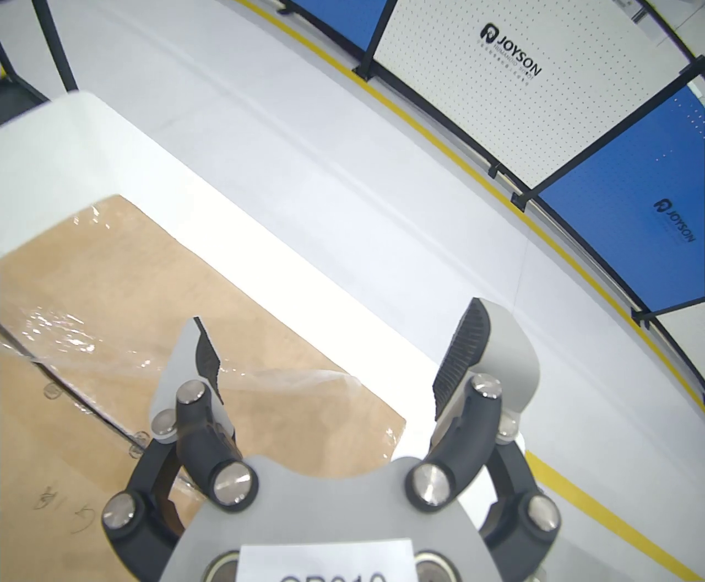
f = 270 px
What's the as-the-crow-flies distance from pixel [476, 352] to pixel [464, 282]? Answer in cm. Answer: around 146cm
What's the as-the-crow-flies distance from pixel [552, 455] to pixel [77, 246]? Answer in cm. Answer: around 180cm
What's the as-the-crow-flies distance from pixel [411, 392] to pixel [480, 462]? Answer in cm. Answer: around 37cm
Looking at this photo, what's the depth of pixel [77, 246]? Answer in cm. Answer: around 18cm
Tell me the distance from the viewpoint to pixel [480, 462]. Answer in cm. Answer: around 6cm
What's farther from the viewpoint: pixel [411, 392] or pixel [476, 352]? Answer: pixel [411, 392]
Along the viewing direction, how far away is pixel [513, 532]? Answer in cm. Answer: around 6cm
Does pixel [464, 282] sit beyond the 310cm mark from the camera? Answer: no
